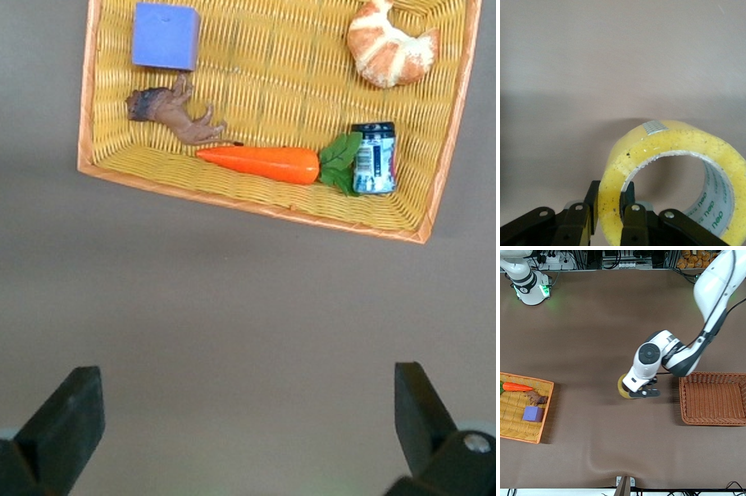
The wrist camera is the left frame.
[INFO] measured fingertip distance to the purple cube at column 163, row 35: 42.2 centimeters
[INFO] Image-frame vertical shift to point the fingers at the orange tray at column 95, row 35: Up
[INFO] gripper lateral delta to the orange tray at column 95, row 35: 17.7 centimeters left
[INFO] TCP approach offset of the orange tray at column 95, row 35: 36.3 centimeters
